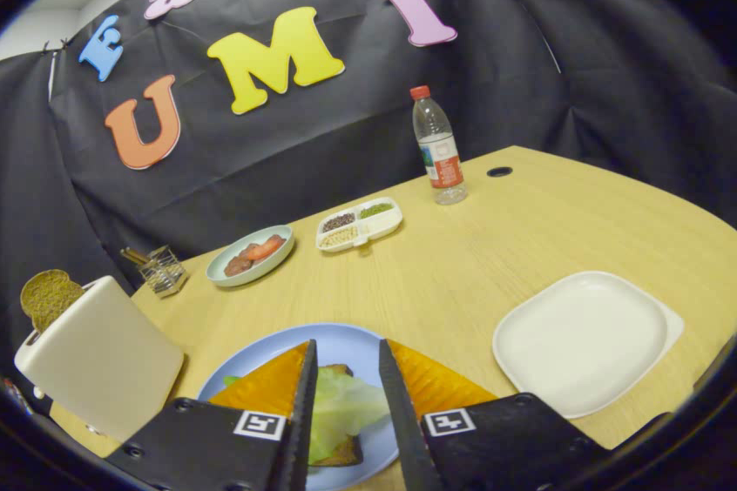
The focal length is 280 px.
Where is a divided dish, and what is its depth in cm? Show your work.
Pixel: (360, 224)
Edges: (315, 241), (401, 209)
Size in the image = sqrt((401 - 315)^2 + (241 - 209)^2) = 92 px
Physical size ≈ 17.0 cm
Depth = focal length * physical size / size in the image = 280 * 17.0 / 92 = 51.7 cm
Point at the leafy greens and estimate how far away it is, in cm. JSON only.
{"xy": [342, 409], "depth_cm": 14.5}
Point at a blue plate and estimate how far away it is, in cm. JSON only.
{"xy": [347, 339], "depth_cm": 23.4}
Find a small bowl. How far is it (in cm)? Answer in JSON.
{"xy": [251, 255], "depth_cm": 54.2}
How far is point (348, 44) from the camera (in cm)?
67.3
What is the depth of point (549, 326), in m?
0.17
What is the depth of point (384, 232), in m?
0.46
